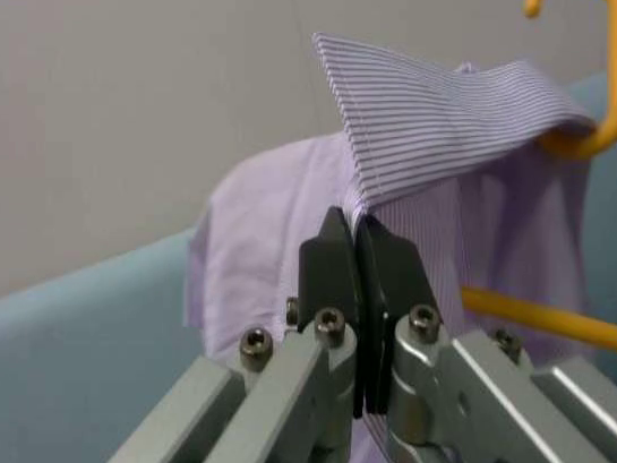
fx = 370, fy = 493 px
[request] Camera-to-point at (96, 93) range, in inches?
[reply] 25.8 inches
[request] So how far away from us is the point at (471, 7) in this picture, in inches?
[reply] 25.1 inches
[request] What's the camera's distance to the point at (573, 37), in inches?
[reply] 25.5 inches
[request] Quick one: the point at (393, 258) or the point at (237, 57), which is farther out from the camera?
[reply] The point at (237, 57)
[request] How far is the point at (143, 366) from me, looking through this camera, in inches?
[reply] 24.9 inches
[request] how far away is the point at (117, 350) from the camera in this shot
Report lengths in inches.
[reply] 24.9 inches
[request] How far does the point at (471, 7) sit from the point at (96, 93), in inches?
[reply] 26.4 inches
